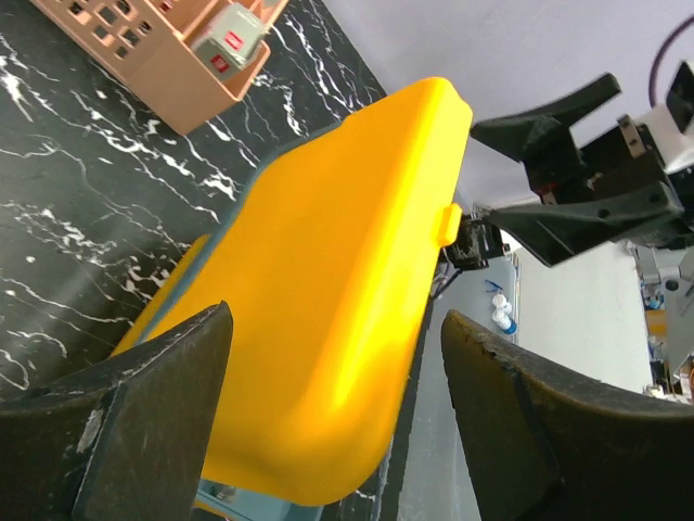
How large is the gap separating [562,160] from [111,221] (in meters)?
0.399

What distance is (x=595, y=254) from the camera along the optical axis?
2470 millimetres

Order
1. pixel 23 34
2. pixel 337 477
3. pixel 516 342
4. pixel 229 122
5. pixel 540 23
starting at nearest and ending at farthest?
1. pixel 337 477
2. pixel 23 34
3. pixel 229 122
4. pixel 540 23
5. pixel 516 342

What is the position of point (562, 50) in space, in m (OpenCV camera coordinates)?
(0.360, -0.343, 0.678)

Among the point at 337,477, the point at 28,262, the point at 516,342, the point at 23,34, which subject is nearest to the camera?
the point at 337,477

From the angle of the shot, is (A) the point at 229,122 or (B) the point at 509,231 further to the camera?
(A) the point at 229,122

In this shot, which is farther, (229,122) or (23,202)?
(229,122)

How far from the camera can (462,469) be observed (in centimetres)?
75.6

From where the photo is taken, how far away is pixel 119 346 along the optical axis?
33.6cm

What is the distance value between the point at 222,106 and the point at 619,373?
7.739 ft

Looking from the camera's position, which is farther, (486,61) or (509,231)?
(486,61)

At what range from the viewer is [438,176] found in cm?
17.8

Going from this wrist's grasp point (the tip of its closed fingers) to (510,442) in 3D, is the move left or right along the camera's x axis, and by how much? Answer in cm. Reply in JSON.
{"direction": "right", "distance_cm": 3.8}

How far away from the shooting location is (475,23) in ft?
2.216

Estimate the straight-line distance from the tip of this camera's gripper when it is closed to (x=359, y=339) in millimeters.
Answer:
18

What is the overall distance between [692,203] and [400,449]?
46.8cm

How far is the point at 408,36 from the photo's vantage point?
71.6cm

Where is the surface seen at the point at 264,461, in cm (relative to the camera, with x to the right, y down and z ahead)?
(-2.3, 6.1, 13.0)

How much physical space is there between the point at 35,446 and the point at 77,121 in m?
0.365

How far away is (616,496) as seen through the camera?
0.058 m

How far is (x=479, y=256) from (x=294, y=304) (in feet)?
1.763

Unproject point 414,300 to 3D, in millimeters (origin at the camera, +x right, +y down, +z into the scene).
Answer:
(27, 13, 152)

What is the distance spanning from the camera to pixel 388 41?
0.731 metres

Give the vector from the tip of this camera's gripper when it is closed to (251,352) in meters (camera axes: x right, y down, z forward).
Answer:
(-0.031, 0.014, 0.010)

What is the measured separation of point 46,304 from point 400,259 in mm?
284

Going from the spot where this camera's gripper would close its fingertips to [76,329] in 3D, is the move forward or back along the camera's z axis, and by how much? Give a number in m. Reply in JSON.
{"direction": "forward", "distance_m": 0.171}

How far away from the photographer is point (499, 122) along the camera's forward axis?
375 mm
